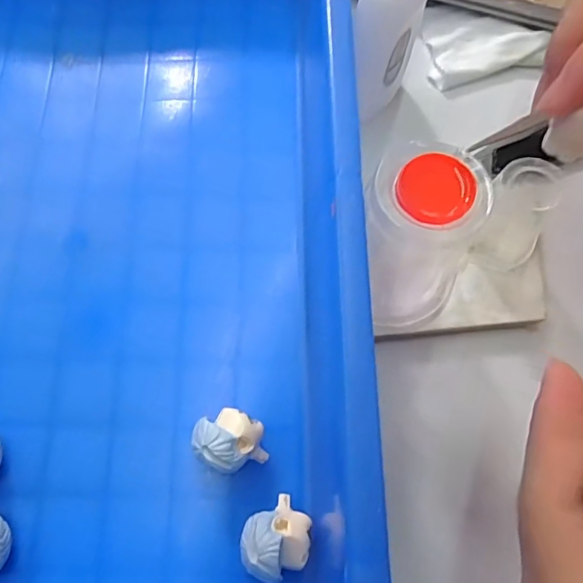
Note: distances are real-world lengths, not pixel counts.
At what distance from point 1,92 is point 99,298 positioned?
13.2 centimetres

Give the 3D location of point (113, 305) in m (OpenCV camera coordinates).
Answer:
(-0.082, 0.007, 0.210)

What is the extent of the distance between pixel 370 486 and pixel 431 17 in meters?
0.262

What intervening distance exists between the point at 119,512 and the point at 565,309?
0.216m

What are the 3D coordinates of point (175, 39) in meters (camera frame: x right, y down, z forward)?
(-0.065, -0.138, 0.265)

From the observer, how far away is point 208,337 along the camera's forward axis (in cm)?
21.2

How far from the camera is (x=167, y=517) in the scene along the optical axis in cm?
18.0

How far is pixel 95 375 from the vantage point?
19.9cm

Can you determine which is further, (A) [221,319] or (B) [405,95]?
(B) [405,95]

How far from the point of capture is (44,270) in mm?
212

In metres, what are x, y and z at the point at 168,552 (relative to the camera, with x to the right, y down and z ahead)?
(-0.048, 0.101, 0.175)

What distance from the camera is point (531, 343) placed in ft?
0.747

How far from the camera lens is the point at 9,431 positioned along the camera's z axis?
18.6cm

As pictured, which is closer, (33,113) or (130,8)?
(33,113)

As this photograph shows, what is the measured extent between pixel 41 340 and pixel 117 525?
8.5 centimetres

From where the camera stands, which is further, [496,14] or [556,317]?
[496,14]

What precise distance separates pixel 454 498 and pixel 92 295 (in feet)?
0.579

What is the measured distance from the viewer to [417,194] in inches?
6.65

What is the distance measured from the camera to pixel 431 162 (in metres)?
0.171

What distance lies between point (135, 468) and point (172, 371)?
43 mm

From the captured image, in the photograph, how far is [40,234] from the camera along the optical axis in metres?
0.218

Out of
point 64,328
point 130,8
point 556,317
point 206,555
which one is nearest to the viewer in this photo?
point 206,555

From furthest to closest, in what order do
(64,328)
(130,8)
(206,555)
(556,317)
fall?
(130,8) → (556,317) → (64,328) → (206,555)
